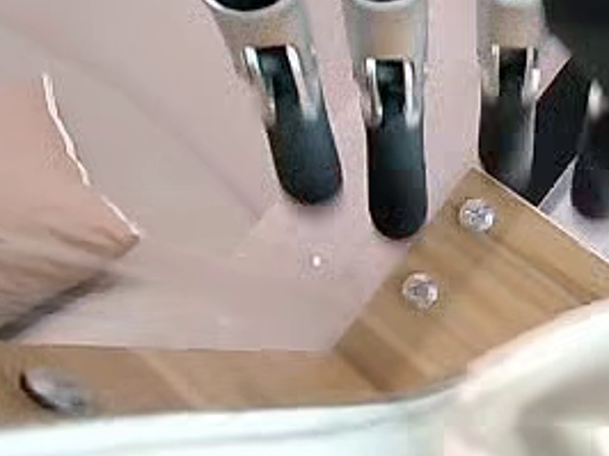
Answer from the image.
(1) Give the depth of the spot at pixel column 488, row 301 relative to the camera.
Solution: about 0.175 m
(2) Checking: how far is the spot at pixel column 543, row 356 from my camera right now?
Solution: about 0.168 m
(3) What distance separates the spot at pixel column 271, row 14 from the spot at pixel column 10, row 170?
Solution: about 0.741 m
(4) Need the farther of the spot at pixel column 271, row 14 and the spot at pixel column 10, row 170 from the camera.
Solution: the spot at pixel column 10, row 170
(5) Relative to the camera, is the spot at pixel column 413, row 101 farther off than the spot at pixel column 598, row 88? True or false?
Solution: true
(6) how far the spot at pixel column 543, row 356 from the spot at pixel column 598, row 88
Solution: about 0.120 m
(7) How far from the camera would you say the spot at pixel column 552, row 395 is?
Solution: about 0.166 m
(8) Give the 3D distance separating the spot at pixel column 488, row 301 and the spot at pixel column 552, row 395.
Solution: about 0.029 m
